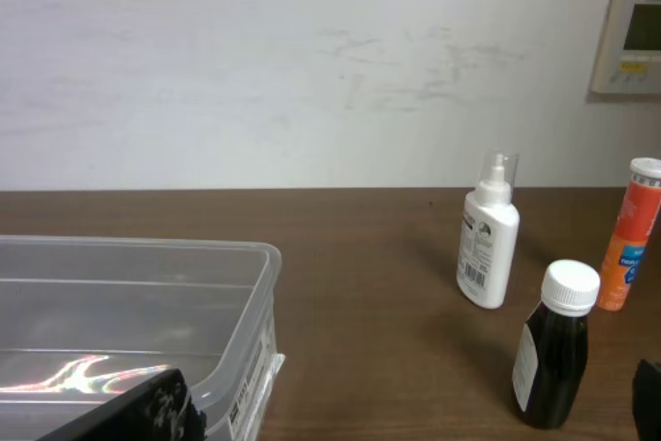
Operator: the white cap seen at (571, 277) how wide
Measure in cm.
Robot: 2.9
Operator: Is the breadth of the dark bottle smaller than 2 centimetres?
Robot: No.
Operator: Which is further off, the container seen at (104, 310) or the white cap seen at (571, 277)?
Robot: container
